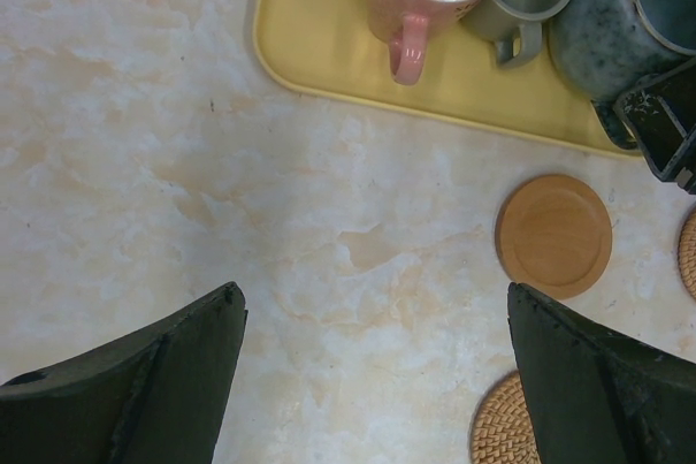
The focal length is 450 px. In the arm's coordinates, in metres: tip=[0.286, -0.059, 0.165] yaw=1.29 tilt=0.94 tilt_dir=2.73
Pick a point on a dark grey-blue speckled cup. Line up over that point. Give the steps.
Dark grey-blue speckled cup: at (637, 17)
Where the gripper would land: (339, 281)
Offset right in the picture ~ 0.153 m
Offset up in the picture ~ 0.142 m
Picture right, in the arm's axes = (cos(yaw), sin(yaw)) = (cos(1.29), sin(1.29)) = (0.277, 0.961)
Picture up, in the arm's axes = (-sin(yaw), cos(yaw)) = (-0.961, 0.277)
Move = offset right * picture right + offset up * picture up = 0.153 * (0.277, 0.961) + 0.142 * (-0.961, 0.277) = (-0.094, 0.186) m
Target = tip + move = (0.286, -0.059) + (-0.094, 0.186) = (0.192, 0.127) m
Distance to move = sqrt((-0.094)**2 + 0.186**2) = 0.208 m
Lined up before the move (within 0.02 m)? 0.208 >= 0.02, so no
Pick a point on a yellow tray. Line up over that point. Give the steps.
Yellow tray: at (318, 47)
Where the gripper would land: (339, 281)
Offset right in the picture ~ -0.016 m
Offset up in the picture ~ 0.153 m
Picture right, in the arm's axes = (cos(yaw), sin(yaw)) = (cos(1.29), sin(1.29)) = (0.277, 0.961)
Picture up, in the arm's axes = (-sin(yaw), cos(yaw)) = (-0.961, 0.277)
Move = offset right * picture right + offset up * picture up = -0.016 * (0.277, 0.961) + 0.153 * (-0.961, 0.277) = (-0.151, 0.027) m
Target = tip + move = (0.286, -0.059) + (-0.151, 0.027) = (0.135, -0.032) m
Distance to move = sqrt((-0.151)**2 + 0.027**2) = 0.153 m
Lined up before the move (within 0.02 m)? 0.153 >= 0.02, so no
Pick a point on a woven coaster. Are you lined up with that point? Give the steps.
Woven coaster: at (504, 456)
Where the gripper would land: (339, 281)
Offset right in the picture ~ 0.116 m
Offset up in the picture ~ -0.125 m
Picture right, in the arm's axes = (cos(yaw), sin(yaw)) = (cos(1.29), sin(1.29)) = (0.277, 0.961)
Picture up, in the arm's axes = (-sin(yaw), cos(yaw)) = (-0.961, 0.277)
Move = offset right * picture right + offset up * picture up = 0.116 * (0.277, 0.961) + (-0.125) * (-0.961, 0.277) = (0.152, 0.077) m
Target = tip + move = (0.286, -0.059) + (0.152, 0.077) = (0.438, 0.018) m
Distance to move = sqrt(0.152**2 + 0.077**2) = 0.170 m
Lined up (within 0.02 m)? 0.170 >= 0.02, so no
